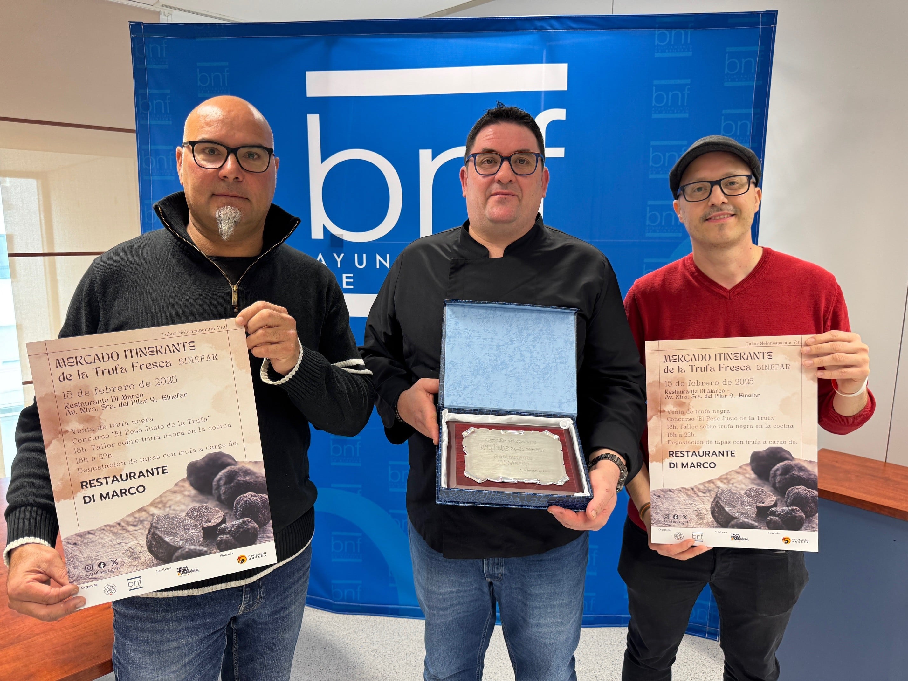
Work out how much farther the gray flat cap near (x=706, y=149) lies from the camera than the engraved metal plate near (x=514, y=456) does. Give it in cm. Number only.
19.3
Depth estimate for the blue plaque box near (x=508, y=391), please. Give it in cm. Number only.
106.8
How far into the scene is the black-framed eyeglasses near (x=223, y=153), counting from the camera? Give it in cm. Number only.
104.8
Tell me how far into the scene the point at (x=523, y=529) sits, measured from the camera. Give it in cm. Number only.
115.1
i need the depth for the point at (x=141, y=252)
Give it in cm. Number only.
104.6
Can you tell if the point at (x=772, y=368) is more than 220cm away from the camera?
No.
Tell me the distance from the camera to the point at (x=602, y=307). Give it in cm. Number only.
116.4
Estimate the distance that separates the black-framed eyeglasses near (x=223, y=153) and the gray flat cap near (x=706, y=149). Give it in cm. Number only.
85.7
